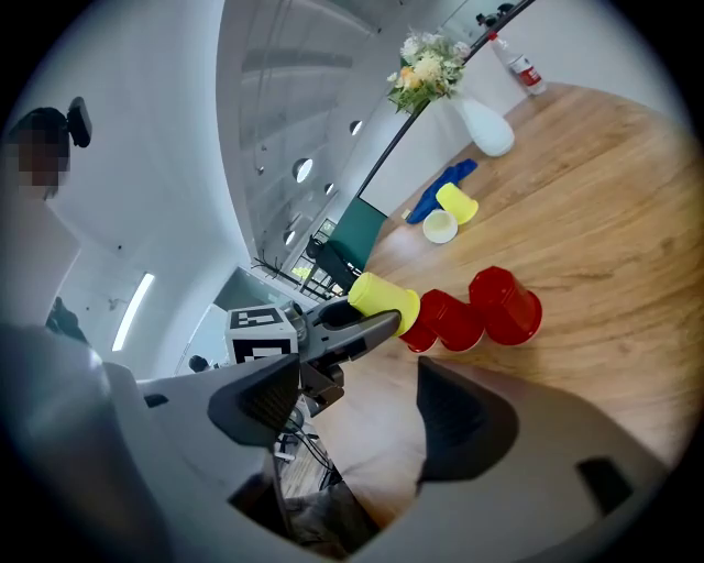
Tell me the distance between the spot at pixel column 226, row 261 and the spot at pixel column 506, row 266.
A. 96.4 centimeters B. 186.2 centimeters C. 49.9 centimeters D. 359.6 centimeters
D
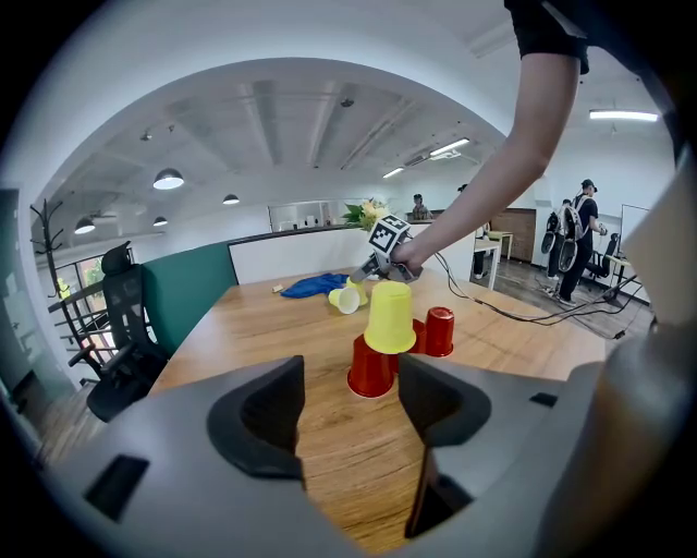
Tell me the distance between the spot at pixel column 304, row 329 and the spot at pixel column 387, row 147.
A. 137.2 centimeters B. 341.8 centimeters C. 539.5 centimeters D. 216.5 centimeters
C
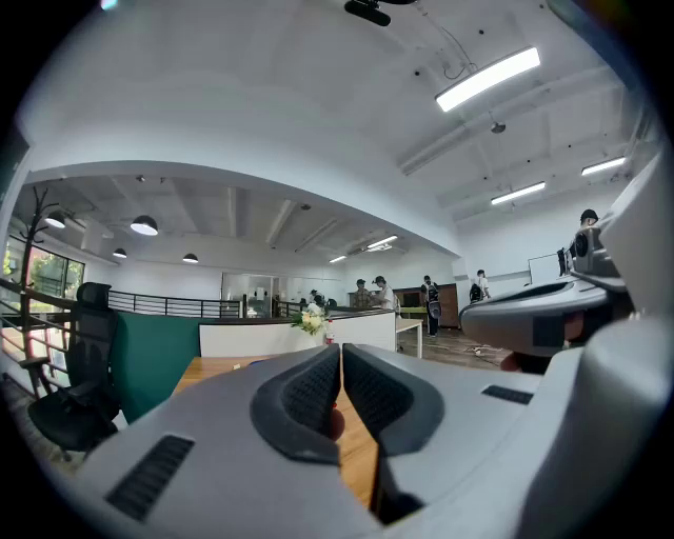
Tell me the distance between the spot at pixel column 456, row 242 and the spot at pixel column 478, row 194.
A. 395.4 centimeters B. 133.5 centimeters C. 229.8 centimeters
B
